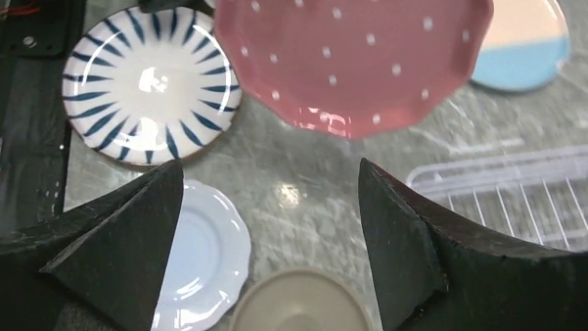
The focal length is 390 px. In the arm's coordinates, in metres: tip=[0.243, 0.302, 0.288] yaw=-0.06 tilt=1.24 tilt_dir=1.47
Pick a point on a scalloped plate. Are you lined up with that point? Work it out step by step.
Scalloped plate: at (206, 275)
Spot straight below the gripper: (252, 232)
Offset right in the image ≈ -0.044 m
Offset up in the image ≈ -0.043 m
Image right, in the arm's axes = (cos(yaw), sin(yaw)) = (cos(-0.06), sin(-0.06)) = (0.998, -0.060)
Image up, in the arm's axes = (-sin(yaw), cos(yaw)) = (0.060, 0.998)
Move = offset right * image right + offset up * image up = -0.044 * (0.998, -0.060) + (-0.043) * (0.060, 0.998) = (-0.046, -0.040) m
Goal = tip + move = (0.243, 0.302) + (-0.046, -0.040) = (0.197, 0.262) m
Length of the move = sqrt((-0.046)^2 + (-0.040)^2) = 0.061 m
Lined up (within 0.02 m)? 0.061 >= 0.02, so no
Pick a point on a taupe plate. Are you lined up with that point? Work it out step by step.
Taupe plate: at (299, 314)
Spot straight below the gripper: (252, 232)
Offset right in the image ≈ 0.050 m
Offset up in the image ≈ -0.079 m
Image right, in the arm's axes = (cos(yaw), sin(yaw)) = (cos(-0.06), sin(-0.06)) = (0.998, -0.060)
Image up, in the arm's axes = (-sin(yaw), cos(yaw)) = (0.060, 0.998)
Move = offset right * image right + offset up * image up = 0.050 * (0.998, -0.060) + (-0.079) * (0.060, 0.998) = (0.045, -0.082) m
Goal = tip + move = (0.243, 0.302) + (0.045, -0.082) = (0.288, 0.220) m
Length of the move = sqrt(0.045^2 + (-0.082)^2) = 0.094 m
Lined up (within 0.02 m)? 0.094 >= 0.02, so no
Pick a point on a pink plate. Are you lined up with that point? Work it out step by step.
Pink plate: at (351, 41)
Spot straight below the gripper: (252, 232)
Offset right in the image ≈ 0.070 m
Offset up in the image ≈ 0.131 m
Image right, in the arm's axes = (cos(yaw), sin(yaw)) = (cos(-0.06), sin(-0.06)) = (0.998, -0.060)
Image up, in the arm's axes = (-sin(yaw), cos(yaw)) = (0.060, 0.998)
Move = offset right * image right + offset up * image up = 0.070 * (0.998, -0.060) + 0.131 * (0.060, 0.998) = (0.078, 0.127) m
Goal = tip + move = (0.243, 0.302) + (0.078, 0.127) = (0.321, 0.429) m
Length of the move = sqrt(0.078^2 + 0.127^2) = 0.149 m
Lined up (within 0.02 m)? 0.149 >= 0.02, so no
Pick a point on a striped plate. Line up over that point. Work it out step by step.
Striped plate: at (152, 92)
Spot straight below the gripper: (252, 232)
Offset right in the image ≈ -0.119 m
Offset up in the image ≈ 0.152 m
Image right, in the arm's axes = (cos(yaw), sin(yaw)) = (cos(-0.06), sin(-0.06)) = (0.998, -0.060)
Image up, in the arm's axes = (-sin(yaw), cos(yaw)) = (0.060, 0.998)
Move = offset right * image right + offset up * image up = -0.119 * (0.998, -0.060) + 0.152 * (0.060, 0.998) = (-0.110, 0.159) m
Goal = tip + move = (0.243, 0.302) + (-0.110, 0.159) = (0.133, 0.461) m
Length of the move = sqrt((-0.110)^2 + 0.159^2) = 0.193 m
Lined up before moving (within 0.02 m)? 0.193 >= 0.02, so no
